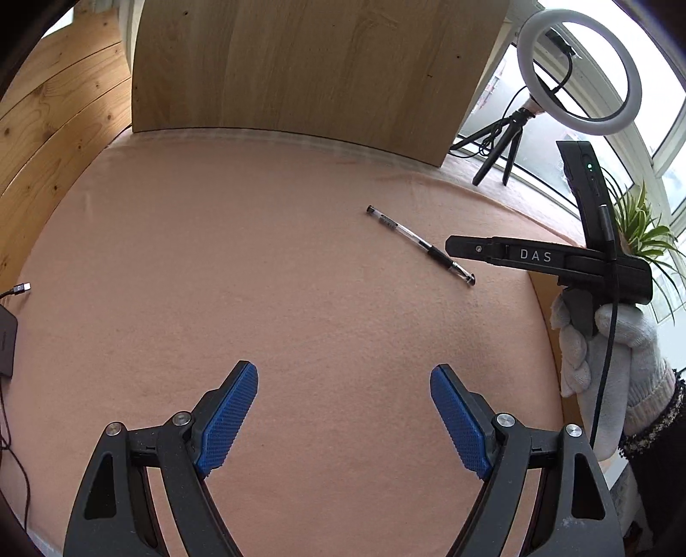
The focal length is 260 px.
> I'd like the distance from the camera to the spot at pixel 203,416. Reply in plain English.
7.0 cm or so.
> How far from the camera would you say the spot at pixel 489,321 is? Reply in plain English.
It's roughly 25.6 cm from the lens.
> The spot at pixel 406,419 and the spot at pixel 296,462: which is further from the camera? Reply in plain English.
The spot at pixel 406,419 is more distant.
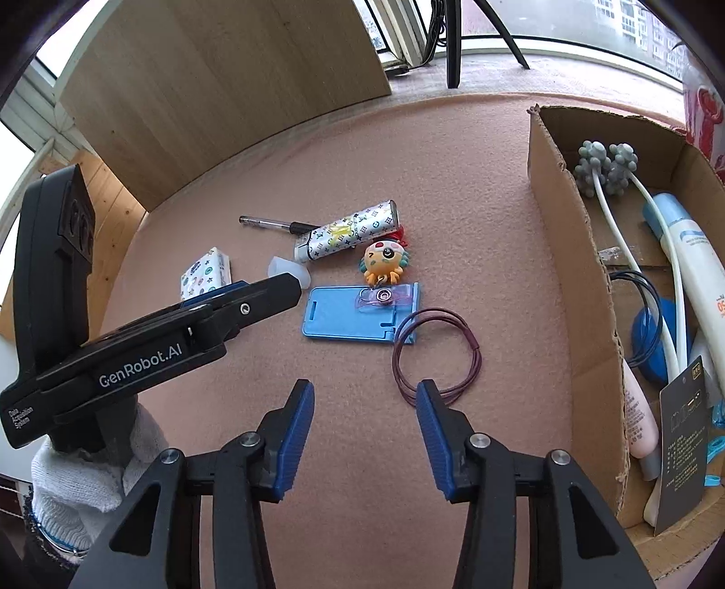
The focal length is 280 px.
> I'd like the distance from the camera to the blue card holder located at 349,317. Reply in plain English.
17.6 cm or so.
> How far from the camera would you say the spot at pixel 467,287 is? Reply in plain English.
It's roughly 15.9 cm from the lens.
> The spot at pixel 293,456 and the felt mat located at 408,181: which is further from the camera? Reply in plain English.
The felt mat located at 408,181 is more distant.
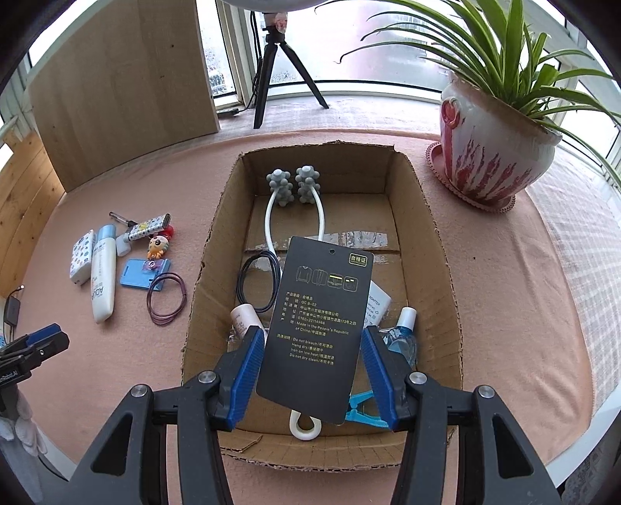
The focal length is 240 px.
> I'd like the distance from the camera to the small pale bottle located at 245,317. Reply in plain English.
17.7 cm or so.
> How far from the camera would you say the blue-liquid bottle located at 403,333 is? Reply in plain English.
It's roughly 16.6 cm from the lens.
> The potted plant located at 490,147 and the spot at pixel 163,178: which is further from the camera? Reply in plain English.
The spot at pixel 163,178 is more distant.
